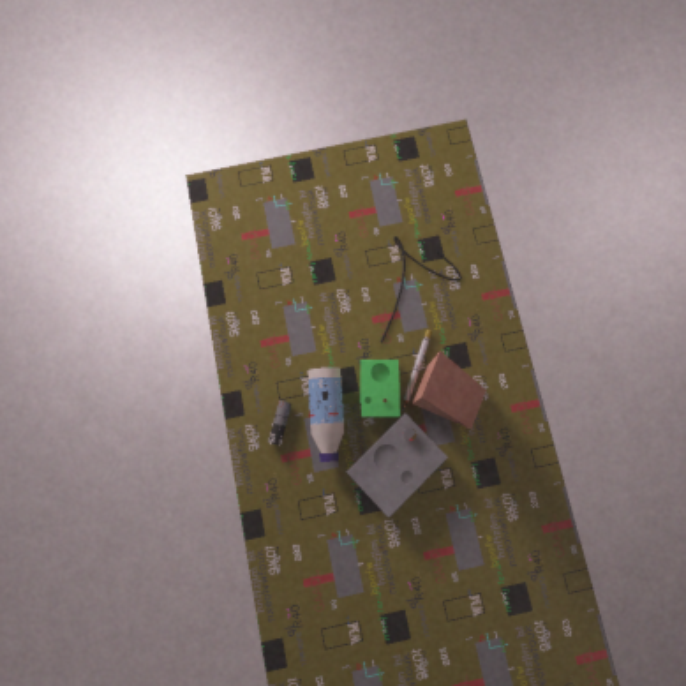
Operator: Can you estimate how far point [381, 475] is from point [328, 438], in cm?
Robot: 10.1
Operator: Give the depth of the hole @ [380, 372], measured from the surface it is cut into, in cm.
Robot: 0.9
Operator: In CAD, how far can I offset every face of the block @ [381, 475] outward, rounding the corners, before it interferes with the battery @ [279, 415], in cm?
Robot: 11.6
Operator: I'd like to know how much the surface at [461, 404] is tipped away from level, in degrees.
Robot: 60
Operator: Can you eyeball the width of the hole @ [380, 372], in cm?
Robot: 3.1
